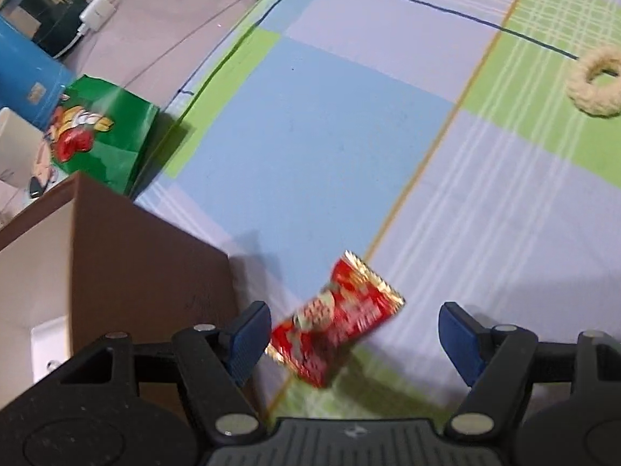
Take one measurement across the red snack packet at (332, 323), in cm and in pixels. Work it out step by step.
True size ~ 6.8 cm
Edge pixels: (289, 370), (378, 275)
Apparent size = sqrt((378 - 289)**2 + (370 - 275)**2) = 130 px
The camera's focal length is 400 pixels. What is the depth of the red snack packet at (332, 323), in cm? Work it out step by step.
Depth = focal length * true size / apparent size = 400 * 6.8 / 130 = 20.9 cm
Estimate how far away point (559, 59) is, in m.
0.222
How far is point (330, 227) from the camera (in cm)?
22.8
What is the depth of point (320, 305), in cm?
19.7
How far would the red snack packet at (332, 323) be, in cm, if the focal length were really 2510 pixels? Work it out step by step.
Depth = focal length * true size / apparent size = 2510 * 6.8 / 130 = 131.3 cm
